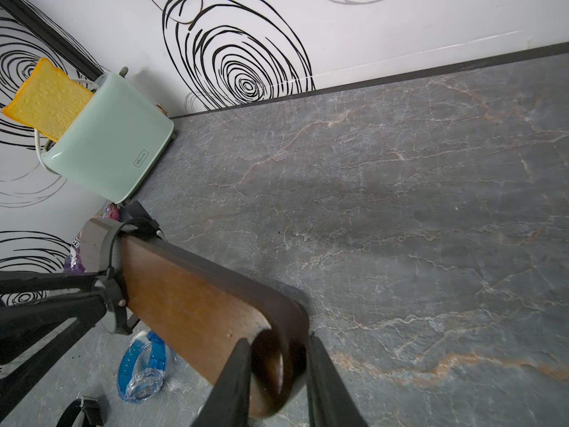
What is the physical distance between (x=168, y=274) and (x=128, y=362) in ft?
0.937

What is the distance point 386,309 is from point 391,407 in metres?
0.067

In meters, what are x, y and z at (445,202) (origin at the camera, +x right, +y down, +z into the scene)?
(0.153, -0.010, 0.233)

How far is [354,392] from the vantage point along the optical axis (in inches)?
7.99

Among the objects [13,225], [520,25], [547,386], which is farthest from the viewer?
[13,225]

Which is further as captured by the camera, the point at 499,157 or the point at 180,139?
the point at 180,139

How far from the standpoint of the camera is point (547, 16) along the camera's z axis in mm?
252

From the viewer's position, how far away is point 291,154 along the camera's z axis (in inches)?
14.23

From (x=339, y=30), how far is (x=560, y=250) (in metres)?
0.333

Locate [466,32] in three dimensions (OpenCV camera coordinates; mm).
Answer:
(214, -200, 287)

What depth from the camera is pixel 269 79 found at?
0.457 m

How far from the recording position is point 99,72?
621mm

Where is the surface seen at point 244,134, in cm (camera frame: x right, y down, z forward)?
(-7.7, -13.8, 44.7)

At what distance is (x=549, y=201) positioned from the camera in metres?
0.197

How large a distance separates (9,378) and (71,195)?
0.656 meters

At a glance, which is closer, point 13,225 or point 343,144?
point 343,144

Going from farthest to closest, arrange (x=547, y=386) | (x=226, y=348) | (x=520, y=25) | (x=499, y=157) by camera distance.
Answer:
(x=520, y=25) > (x=499, y=157) > (x=547, y=386) > (x=226, y=348)

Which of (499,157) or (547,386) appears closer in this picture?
(547,386)

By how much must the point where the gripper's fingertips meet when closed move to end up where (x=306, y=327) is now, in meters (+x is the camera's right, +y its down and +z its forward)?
(0.011, -0.007, 0.002)

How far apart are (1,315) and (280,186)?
27.9 cm

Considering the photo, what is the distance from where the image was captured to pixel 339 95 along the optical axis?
366 millimetres

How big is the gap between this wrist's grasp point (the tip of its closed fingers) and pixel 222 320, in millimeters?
29

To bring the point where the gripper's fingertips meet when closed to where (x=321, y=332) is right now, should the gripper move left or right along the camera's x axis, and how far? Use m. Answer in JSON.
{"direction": "right", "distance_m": 0.038}

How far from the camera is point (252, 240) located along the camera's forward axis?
1.072 feet

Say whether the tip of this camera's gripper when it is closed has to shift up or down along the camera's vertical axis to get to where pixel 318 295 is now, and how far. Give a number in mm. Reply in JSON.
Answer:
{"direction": "down", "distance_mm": 30}

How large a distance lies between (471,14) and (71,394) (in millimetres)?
731

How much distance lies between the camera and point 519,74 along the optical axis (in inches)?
9.92
